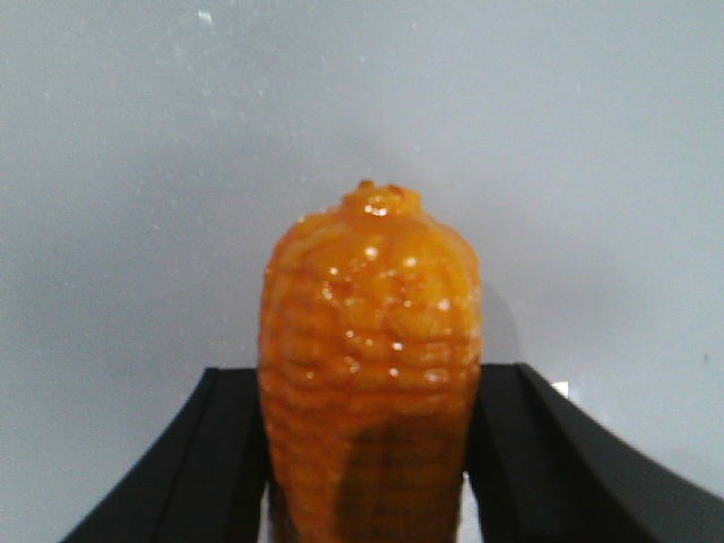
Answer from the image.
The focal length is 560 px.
Where along the depth axis is pixel (x=579, y=291), counting from the camera? A rough figure will do. ~15 cm
How far is pixel (x=174, y=369) from where the picture was taken? A rough figure will do. ~15 cm
What's the distance between pixel (x=272, y=339) and pixel (x=579, y=291)? A rough figure will do. ~9 cm
Distance, pixel (x=174, y=369) to pixel (x=583, y=205)? A rough figure will do. ~12 cm
Estimate the camera's range to pixel (x=583, y=205). A rough figure will do. ~14 cm
Pixel (x=169, y=428) — depth? A rough figure will do. ~9 cm
